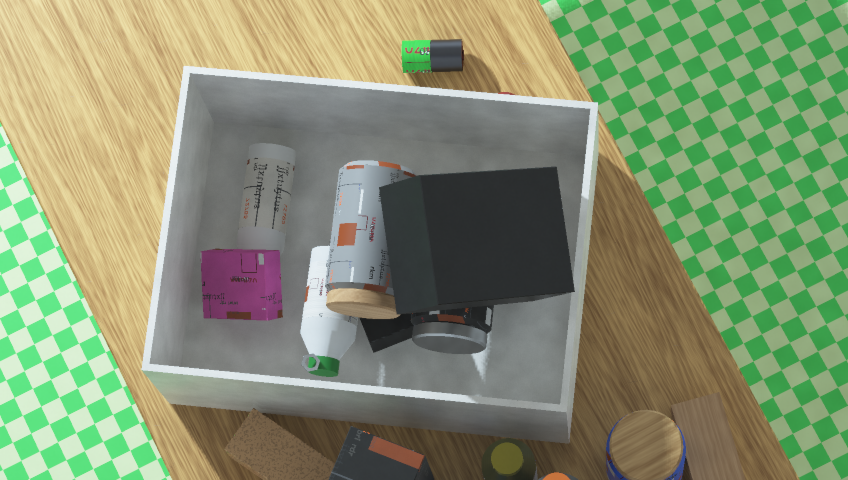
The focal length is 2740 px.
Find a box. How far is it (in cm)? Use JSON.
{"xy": [276, 452], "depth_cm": 266.8}
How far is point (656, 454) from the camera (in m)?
2.56
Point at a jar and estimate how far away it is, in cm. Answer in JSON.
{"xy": [645, 448], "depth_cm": 256.3}
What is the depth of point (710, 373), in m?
2.71
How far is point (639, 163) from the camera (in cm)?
348.4
